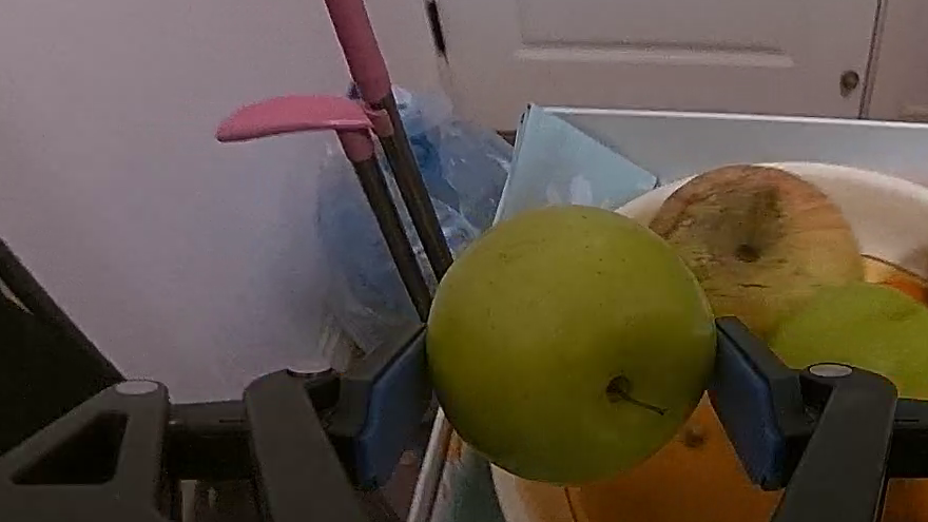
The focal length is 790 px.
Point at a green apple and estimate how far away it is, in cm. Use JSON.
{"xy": [573, 344], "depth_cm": 12.4}
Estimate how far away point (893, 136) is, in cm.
30.2
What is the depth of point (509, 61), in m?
1.40
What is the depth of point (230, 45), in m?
0.85
